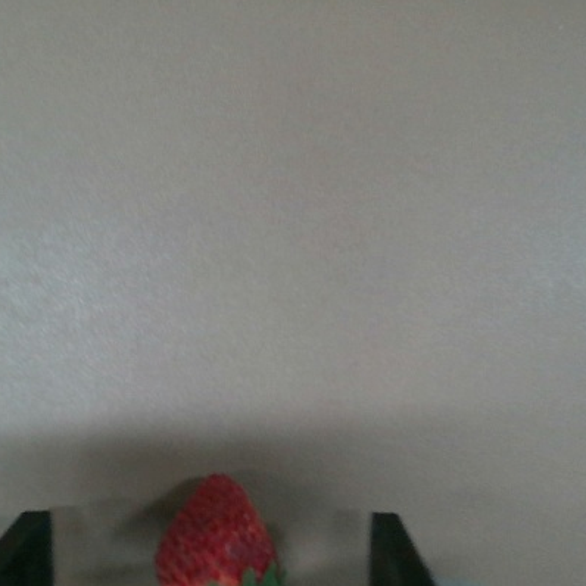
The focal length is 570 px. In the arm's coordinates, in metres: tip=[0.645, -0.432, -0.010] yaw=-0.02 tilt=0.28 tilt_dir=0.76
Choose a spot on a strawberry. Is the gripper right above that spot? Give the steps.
Strawberry: at (215, 560)
Spot straight below the gripper: (211, 528)
Gap right in the image ≈ -0.003 m
Gap up in the image ≈ 0.000 m
Image right, in the arm's axes = (cos(yaw), sin(yaw)) = (cos(-0.02), sin(-0.02)) = (1.000, -0.020)
Image up, in the arm's axes = (-sin(yaw), cos(yaw)) = (0.020, 1.000)
Move = gap right × image right + gap up × image up = -0.003 × (1.000, -0.020) + 0.000 × (0.020, 1.000) = (-0.003, 0.000) m
Goal = tip + move = (0.645, -0.432) + (-0.003, 0.000) = (0.642, -0.432) m
Distance to move = √((-0.003)² + 0.000²) = 0.003 m
Lined up (within 0.02 m)? 0.003 < 0.02, so yes
